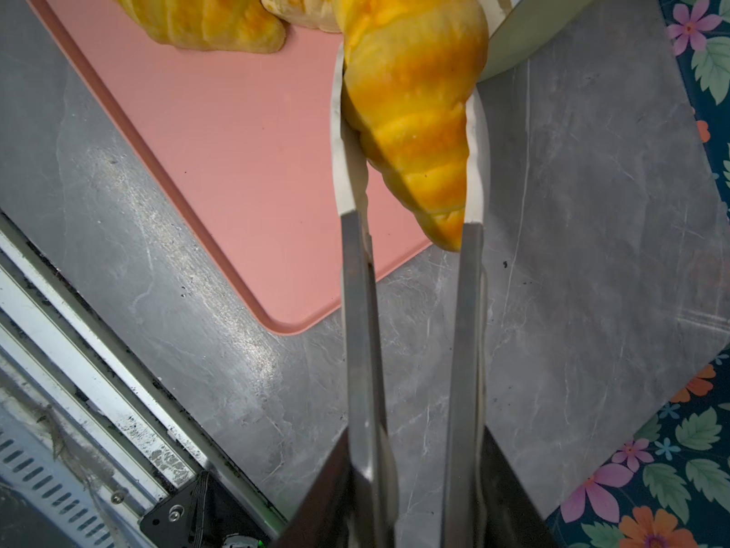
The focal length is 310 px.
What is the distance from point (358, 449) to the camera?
0.076 m

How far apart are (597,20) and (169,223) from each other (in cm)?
52.1

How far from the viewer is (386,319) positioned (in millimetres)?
352

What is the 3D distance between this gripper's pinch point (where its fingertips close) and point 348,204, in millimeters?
71

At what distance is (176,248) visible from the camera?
325mm

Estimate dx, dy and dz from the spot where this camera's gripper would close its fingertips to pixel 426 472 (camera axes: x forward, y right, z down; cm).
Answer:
(28.7, 6.5, 18.4)

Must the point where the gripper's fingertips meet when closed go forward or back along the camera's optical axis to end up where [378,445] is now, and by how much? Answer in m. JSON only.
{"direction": "back", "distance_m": 0.018}

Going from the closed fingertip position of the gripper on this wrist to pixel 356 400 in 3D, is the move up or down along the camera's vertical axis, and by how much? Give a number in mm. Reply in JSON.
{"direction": "up", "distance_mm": 18}

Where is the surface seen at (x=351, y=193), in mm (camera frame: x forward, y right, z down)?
(101, -3, -25)

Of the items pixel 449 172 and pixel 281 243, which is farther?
pixel 281 243

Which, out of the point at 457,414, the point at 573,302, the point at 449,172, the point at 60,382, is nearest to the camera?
the point at 457,414

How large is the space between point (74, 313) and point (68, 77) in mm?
189

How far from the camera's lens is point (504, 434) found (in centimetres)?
38.6

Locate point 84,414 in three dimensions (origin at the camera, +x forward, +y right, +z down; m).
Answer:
(0.337, -0.255, 0.121)

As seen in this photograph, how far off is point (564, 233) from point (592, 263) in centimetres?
6.0

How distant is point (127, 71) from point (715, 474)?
81.5cm

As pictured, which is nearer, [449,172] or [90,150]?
[449,172]

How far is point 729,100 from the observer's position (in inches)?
12.77

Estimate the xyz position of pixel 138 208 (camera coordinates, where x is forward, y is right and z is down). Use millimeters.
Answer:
(318, -203, -57)

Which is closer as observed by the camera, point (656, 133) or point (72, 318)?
point (72, 318)

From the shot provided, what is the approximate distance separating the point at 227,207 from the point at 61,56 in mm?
163

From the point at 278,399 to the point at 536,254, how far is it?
0.339m

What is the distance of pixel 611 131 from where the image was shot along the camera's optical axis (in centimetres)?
34.3

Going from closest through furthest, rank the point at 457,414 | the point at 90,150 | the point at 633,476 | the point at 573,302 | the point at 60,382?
the point at 457,414
the point at 90,150
the point at 60,382
the point at 573,302
the point at 633,476

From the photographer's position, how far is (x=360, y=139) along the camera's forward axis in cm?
12.9

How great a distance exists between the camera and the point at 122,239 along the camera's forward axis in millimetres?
320

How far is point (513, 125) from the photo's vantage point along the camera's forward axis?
333 millimetres
